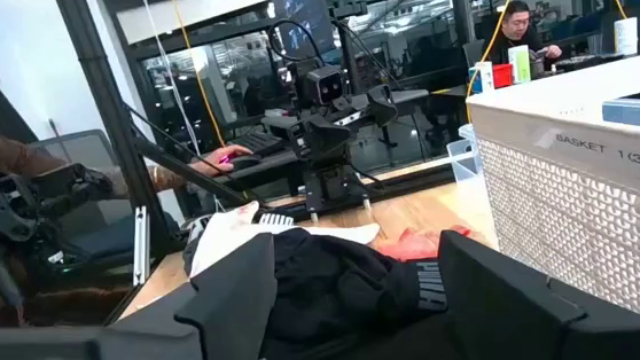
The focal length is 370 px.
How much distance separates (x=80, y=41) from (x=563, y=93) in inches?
28.59

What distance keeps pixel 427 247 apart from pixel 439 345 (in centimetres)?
20.5

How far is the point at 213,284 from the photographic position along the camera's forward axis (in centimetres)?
7.3

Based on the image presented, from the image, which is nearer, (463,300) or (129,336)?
(129,336)

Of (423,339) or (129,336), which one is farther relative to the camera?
(423,339)

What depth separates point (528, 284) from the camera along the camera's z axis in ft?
0.24

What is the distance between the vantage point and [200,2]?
3.92 m

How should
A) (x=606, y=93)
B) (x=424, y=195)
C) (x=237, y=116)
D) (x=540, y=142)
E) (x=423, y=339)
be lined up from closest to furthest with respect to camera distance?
(x=540, y=142) < (x=606, y=93) < (x=423, y=339) < (x=424, y=195) < (x=237, y=116)

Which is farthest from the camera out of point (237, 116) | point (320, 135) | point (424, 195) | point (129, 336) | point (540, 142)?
point (237, 116)

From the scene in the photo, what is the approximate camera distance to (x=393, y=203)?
2.381 ft

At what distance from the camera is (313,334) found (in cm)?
32.0

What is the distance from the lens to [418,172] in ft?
2.71

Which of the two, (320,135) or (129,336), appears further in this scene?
(320,135)

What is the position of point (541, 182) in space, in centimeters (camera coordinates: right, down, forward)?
(11.4, 0.1, 18.9)

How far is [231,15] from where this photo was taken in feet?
12.95

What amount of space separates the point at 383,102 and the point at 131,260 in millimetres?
596

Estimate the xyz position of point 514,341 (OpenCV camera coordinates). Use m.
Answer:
(0.037, 0.031, 0.070)

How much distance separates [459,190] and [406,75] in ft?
10.86

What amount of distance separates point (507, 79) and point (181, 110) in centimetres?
270.9

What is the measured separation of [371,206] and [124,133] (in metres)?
0.48

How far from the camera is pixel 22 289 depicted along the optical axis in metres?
0.70

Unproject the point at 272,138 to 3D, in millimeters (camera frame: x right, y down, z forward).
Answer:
(-167, -148, 1339)

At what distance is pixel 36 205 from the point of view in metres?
0.67
